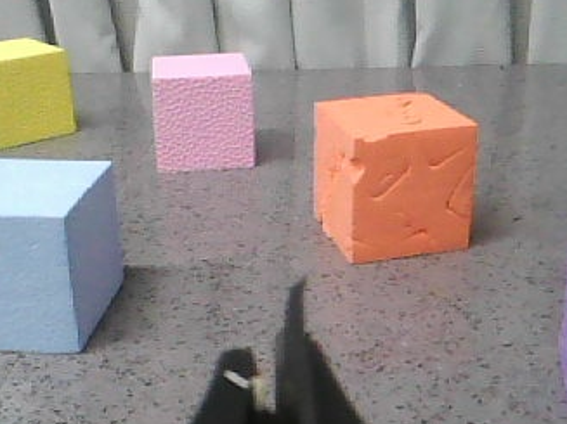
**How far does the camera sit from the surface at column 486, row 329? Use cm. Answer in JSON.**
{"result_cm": 34.2}

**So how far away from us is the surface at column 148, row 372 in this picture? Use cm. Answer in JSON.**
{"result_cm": 31.9}

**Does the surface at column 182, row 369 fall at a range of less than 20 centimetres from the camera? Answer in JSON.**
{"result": false}

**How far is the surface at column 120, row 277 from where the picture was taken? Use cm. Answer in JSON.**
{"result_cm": 38.1}

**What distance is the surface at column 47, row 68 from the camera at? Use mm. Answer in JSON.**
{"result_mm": 572}

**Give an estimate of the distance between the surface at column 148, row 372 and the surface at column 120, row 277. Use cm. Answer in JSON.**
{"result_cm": 7.2}

